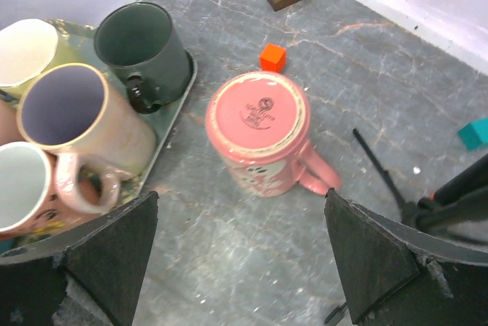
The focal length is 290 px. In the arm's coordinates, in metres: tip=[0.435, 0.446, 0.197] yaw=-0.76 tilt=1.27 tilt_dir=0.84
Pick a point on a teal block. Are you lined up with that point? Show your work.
Teal block: at (481, 132)
Spot straight below the gripper: (262, 241)
Gap right in the picture ≈ 0.232 m
Gap up in the picture ≈ 0.102 m
Picture right, in the arm's axes = (cos(yaw), sin(yaw)) = (cos(-0.76), sin(-0.76)) = (0.725, -0.689)
Picture up, in the arm's axes = (-sin(yaw), cos(yaw)) = (0.689, 0.725)
Move = gap right × picture right + gap up × picture up = 0.232 × (0.725, -0.689) + 0.102 × (0.689, 0.725) = (0.238, -0.086) m
Target = tip + move = (0.435, 0.446) + (0.238, -0.086) = (0.673, 0.360) m
Distance to move = √(0.238² + (-0.086)²) = 0.253 m
Lined up (within 0.02 m)? 0.253 ≥ 0.02, so no
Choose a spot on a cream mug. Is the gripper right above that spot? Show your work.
Cream mug: at (80, 122)
Spot straight below the gripper: (262, 241)
Gap right in the picture ≈ -0.182 m
Gap up in the picture ≈ 0.115 m
Picture right, in the arm's axes = (cos(yaw), sin(yaw)) = (cos(-0.76), sin(-0.76)) = (0.725, -0.689)
Picture up, in the arm's axes = (-sin(yaw), cos(yaw)) = (0.689, 0.725)
Move = gap right × picture right + gap up × picture up = -0.182 × (0.725, -0.689) + 0.115 × (0.689, 0.725) = (-0.053, 0.209) m
Target = tip + move = (0.435, 0.446) + (-0.053, 0.209) = (0.382, 0.655) m
Distance to move = √((-0.053)² + 0.209²) = 0.216 m
Lined up (within 0.02 m)? 0.216 ≥ 0.02, so no
